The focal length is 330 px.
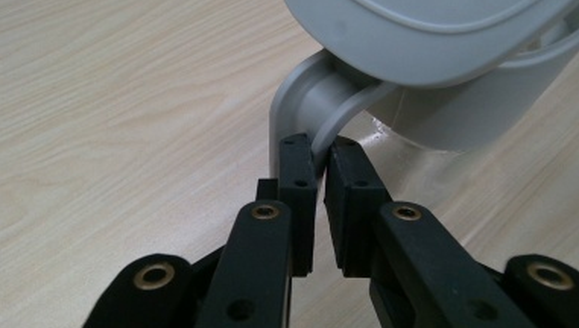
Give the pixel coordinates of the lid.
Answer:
(429, 20)

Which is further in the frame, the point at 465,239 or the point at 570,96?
the point at 570,96

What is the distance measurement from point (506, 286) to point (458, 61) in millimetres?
47

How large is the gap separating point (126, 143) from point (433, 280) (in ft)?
0.620

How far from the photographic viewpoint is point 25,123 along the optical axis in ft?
0.675

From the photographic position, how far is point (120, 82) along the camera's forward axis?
0.224 m

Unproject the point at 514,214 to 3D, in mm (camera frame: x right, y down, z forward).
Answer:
(116, 26, 167)

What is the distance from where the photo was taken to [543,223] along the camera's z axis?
6.48 inches

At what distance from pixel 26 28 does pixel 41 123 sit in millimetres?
108

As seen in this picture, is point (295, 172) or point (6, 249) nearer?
point (295, 172)

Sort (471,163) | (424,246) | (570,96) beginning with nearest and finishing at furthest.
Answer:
1. (424,246)
2. (471,163)
3. (570,96)

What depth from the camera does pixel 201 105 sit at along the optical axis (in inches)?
8.32

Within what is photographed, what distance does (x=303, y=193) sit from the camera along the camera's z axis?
0.082 metres

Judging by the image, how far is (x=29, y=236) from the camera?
0.167 metres

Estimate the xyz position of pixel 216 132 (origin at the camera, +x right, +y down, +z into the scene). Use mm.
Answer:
(-44, -19, 200)

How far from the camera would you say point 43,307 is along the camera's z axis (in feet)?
0.487

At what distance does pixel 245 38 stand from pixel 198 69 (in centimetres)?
4.4

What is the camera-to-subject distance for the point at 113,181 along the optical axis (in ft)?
0.600
